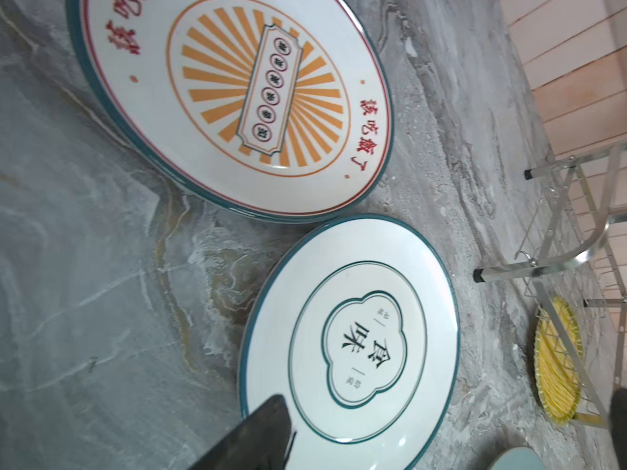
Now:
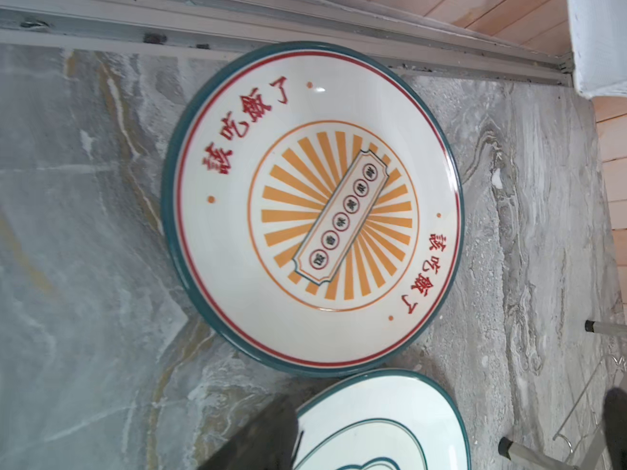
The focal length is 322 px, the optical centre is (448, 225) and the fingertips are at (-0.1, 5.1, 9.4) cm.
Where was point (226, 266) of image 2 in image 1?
[177, 142]
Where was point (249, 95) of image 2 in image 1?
out of view
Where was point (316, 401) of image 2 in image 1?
[303, 242]
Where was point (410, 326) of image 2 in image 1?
[366, 179]
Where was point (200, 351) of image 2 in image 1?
[183, 223]
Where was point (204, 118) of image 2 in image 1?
out of view
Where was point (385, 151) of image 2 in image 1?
[290, 24]
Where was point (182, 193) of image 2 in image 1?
[104, 71]
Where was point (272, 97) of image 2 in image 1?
out of view
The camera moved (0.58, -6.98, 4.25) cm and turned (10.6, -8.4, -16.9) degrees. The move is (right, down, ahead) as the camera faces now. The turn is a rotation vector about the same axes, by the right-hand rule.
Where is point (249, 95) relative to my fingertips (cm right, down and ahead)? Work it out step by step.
In image 1: out of view, so can't triangulate
Depth ≈ 18.2 cm
Right of the camera ≈ -11.2 cm
Down from the camera ≈ -6.9 cm
From the fingertips = (right, down, depth) - fingertips = (-11.2, -6.9, 18.2) - (-0.1, 5.1, 9.4) = (-11.1, -12.0, 8.8) cm
If I closed now, would that point be between the fingertips? no
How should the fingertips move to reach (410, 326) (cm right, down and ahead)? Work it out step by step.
In image 1: (366, 179)
Lens distortion: small, but non-square pixels can throw off triangulation
Depth ≈ 24.6 cm
Right of the camera ≈ -2.9 cm
Down from the camera ≈ 7.2 cm
From the fingertips = (right, down, depth) - fingertips = (-2.9, 7.2, 24.6) - (-0.1, 5.1, 9.4) = (-2.8, 2.1, 15.2) cm
If I closed now, would that point be between the fingertips? no
